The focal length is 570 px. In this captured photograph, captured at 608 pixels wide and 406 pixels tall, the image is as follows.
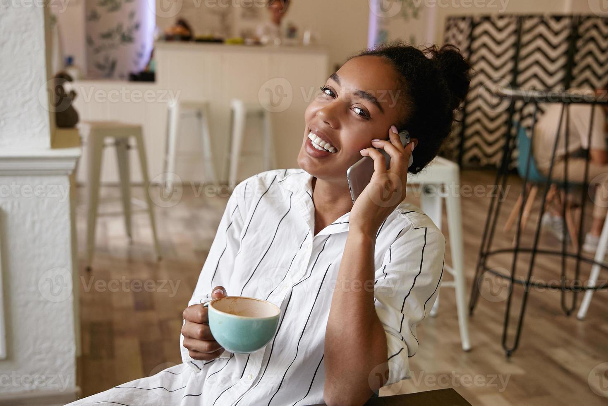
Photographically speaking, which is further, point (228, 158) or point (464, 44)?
point (464, 44)

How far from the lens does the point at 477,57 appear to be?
21.3 ft

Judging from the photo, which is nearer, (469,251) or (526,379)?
(526,379)

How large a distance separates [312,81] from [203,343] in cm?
449

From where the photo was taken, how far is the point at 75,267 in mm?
2031

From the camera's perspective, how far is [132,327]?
8.12 ft

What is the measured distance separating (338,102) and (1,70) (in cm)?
109

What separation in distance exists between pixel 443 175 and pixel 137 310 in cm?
150

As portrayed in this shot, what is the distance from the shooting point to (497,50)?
6.49m

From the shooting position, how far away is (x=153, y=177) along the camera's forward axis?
16.8ft

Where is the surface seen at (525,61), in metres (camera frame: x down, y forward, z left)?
(-1.60, 6.45, -2.51)

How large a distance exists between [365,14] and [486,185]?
251cm

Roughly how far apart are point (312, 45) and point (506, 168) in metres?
2.99

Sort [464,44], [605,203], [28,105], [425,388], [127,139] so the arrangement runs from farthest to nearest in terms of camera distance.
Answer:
[464,44] > [605,203] > [127,139] > [425,388] > [28,105]

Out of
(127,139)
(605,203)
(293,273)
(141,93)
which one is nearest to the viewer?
(293,273)

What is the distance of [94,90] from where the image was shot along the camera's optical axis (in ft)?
15.9

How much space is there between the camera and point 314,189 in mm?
1145

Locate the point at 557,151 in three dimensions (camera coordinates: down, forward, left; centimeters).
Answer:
(-36, 400, -178)

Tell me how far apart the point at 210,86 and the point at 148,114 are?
59 centimetres

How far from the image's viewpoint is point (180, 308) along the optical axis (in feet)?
8.75

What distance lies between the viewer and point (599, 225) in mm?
4074

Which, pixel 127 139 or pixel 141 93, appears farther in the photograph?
pixel 141 93

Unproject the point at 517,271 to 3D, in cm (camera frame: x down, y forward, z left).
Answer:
(41, 338, -126)
